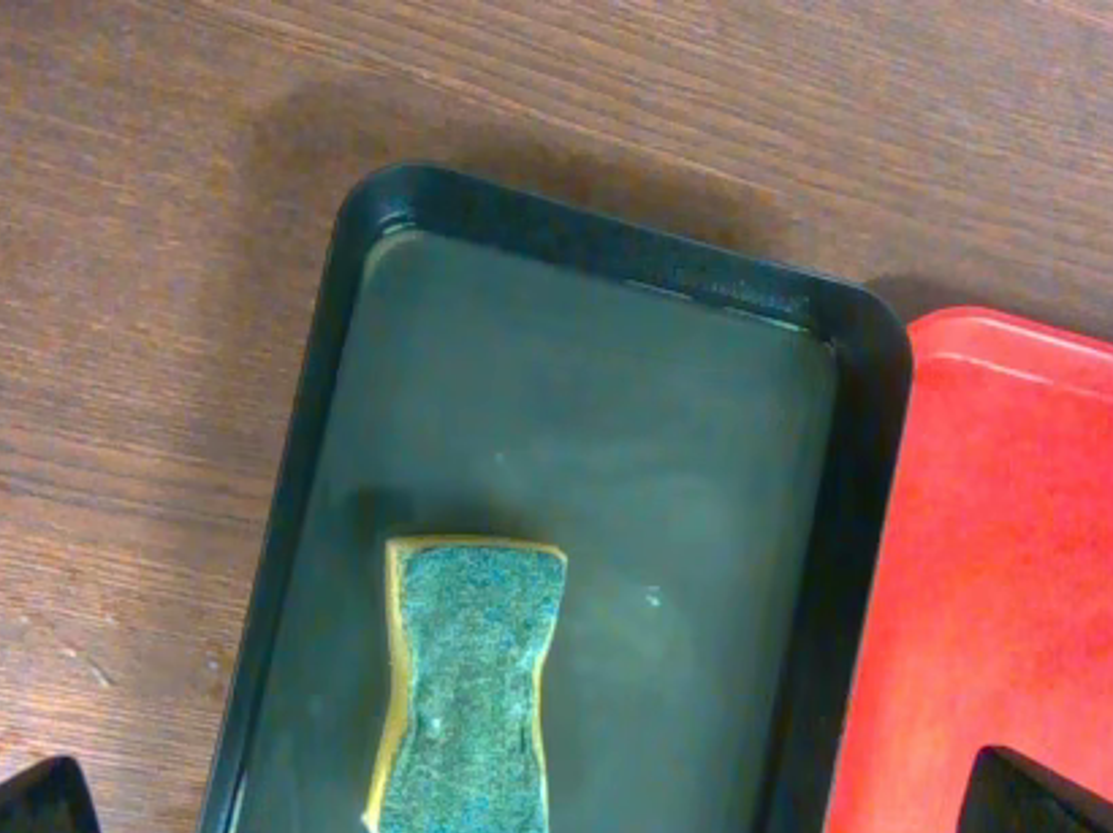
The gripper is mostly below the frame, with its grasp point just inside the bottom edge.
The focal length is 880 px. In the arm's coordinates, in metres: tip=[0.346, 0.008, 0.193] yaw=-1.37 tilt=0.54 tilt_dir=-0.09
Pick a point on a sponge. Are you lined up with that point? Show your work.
Sponge: pixel (473, 587)
Going straight down, the gripper lands at: (430, 635)
Error right in the image ~ 0.013 m
Error up in the image ~ 0.015 m
Image right, in the arm's axes = (cos(yaw), sin(yaw)) = (cos(-1.37), sin(-1.37)) = (0.199, -0.980)
Image up, in the arm's axes = (-sin(yaw), cos(yaw)) = (0.980, 0.199)
Move = error right * image right + error up * image up = 0.013 * (0.199, -0.980) + 0.015 * (0.980, 0.199) = (0.017, -0.010) m
New position = tip + move = (0.346, 0.008) + (0.017, -0.010) = (0.363, -0.002) m
Length of the move = sqrt(0.017**2 + (-0.010)**2) = 0.01972 m
Lined up (within 0.02 m)? 0.01972 < 0.02, so yes
